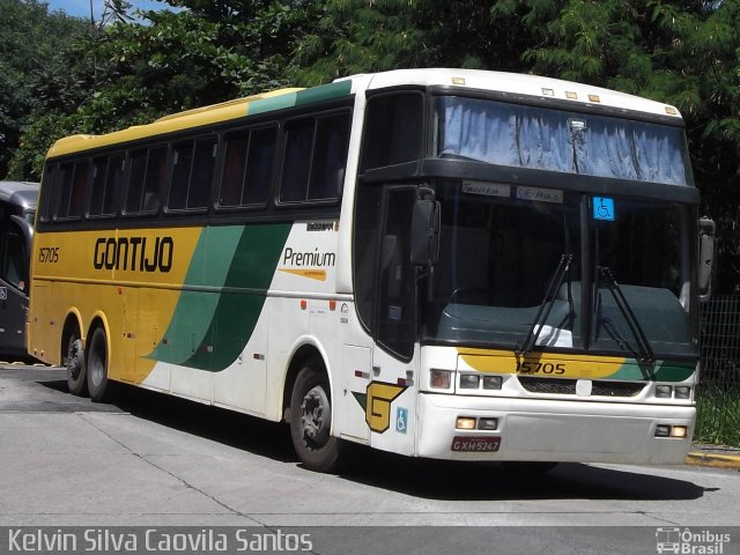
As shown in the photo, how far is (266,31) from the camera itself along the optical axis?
30.2m

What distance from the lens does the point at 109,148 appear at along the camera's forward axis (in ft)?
55.9

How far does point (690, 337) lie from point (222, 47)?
2050 cm

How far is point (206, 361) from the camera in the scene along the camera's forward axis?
1370cm

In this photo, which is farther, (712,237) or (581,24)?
(581,24)

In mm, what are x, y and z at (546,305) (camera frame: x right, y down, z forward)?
(1397, 224, 10023)

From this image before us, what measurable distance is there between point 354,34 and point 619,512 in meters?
10.9

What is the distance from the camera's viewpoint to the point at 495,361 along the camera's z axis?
385 inches

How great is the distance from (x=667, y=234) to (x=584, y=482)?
275 centimetres

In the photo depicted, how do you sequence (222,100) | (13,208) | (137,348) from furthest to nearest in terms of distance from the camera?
(222,100) → (13,208) → (137,348)

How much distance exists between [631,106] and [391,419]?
3.41m

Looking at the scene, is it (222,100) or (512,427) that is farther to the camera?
(222,100)

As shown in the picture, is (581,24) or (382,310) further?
(581,24)

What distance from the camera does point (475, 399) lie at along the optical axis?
9711mm

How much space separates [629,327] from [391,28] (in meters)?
9.39

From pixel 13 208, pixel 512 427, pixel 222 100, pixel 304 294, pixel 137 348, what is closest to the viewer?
pixel 512 427

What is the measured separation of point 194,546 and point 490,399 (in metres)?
2.80

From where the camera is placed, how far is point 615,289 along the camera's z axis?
10289mm

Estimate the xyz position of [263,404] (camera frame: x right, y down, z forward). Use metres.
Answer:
(-1.05, 1.24, 12.41)

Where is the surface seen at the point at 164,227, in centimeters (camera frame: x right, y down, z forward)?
(-242, -59, 1494)

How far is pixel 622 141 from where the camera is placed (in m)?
10.7

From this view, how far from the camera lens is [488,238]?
9.89 meters

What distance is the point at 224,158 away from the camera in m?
13.7
